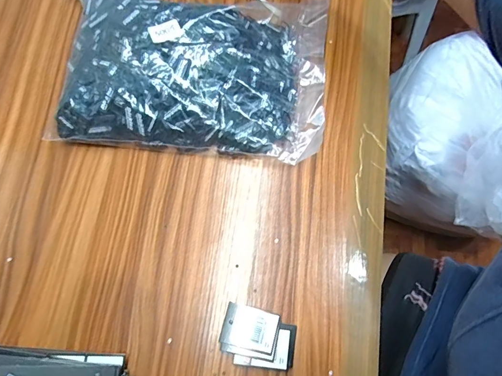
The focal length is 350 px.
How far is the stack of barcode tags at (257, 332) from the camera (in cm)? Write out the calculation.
Edge pixels: (220, 331), (295, 347)
True size ≈ 7.2 cm
Apparent size = √((295 − 220)² + (347 − 331)²) = 77 px
Depth = focal length × true size / apparent size = 350 × 7.2 / 77 = 32.7 cm
